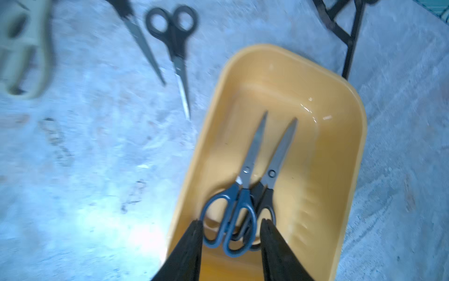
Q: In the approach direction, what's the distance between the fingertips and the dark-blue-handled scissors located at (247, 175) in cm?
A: 9.8 cm.
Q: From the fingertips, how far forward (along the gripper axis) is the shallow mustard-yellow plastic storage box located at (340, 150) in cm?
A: 9.4 cm.
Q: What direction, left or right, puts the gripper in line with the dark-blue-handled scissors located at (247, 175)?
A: Right.
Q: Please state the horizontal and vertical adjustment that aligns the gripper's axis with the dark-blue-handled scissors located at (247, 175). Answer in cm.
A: 2.3 cm to the right; 4.1 cm down.
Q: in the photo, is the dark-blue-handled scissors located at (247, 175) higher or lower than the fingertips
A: Higher.
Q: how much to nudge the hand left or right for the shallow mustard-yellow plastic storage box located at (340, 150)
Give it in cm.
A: 12.6 cm to the right.
